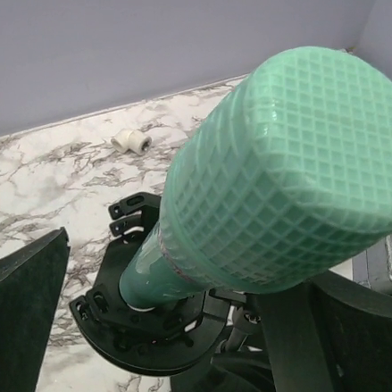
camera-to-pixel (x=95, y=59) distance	24.4in
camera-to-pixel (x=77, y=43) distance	22.9in
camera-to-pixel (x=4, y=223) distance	21.0in
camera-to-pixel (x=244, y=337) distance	11.4in
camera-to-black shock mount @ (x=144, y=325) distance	7.1in
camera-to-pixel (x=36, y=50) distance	22.0in
